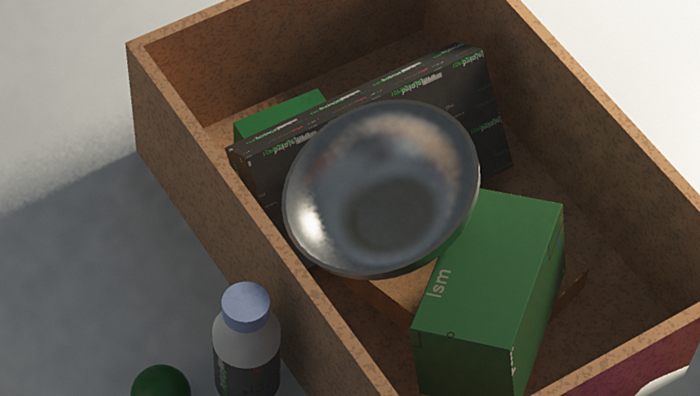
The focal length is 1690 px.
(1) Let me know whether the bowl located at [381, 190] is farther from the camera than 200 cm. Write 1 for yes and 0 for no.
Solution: 0
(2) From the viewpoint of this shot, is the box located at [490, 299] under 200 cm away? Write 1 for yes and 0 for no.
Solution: 1
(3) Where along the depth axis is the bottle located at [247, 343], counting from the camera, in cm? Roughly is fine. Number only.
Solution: 106
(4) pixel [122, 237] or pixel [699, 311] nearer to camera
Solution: pixel [699, 311]
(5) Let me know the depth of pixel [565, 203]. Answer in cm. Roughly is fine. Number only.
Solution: 124
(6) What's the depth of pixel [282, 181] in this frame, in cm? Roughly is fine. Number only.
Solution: 114
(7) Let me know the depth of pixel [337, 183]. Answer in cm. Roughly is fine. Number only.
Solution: 115
